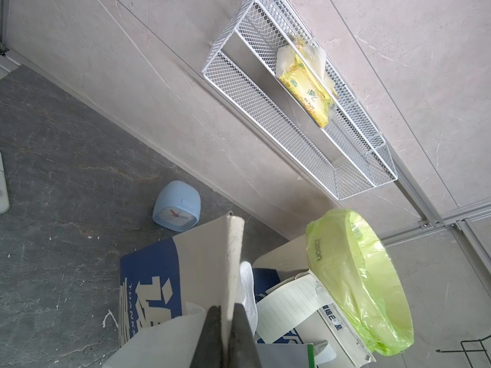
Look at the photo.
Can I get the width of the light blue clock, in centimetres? 9.7
